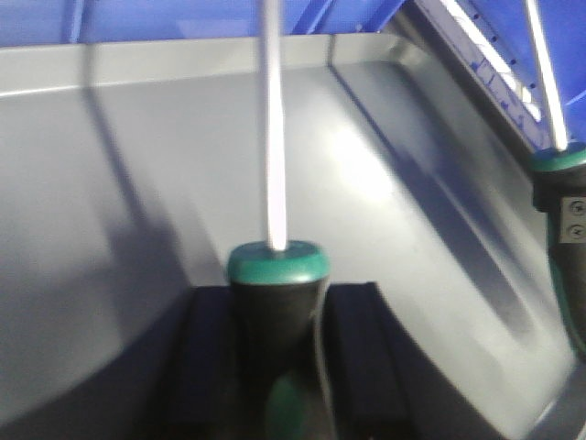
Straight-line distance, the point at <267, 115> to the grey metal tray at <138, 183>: 101mm.
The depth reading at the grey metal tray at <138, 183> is 189mm.
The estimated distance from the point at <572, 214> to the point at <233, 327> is 177mm.
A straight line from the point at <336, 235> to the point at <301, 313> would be 132mm long.
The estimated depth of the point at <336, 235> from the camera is 226mm.
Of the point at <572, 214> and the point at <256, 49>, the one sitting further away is the point at <256, 49>.
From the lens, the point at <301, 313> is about 96mm away.
